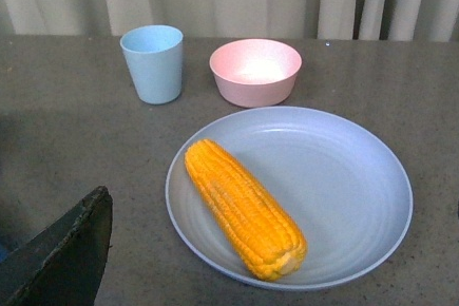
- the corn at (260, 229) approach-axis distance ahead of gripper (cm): 15.4
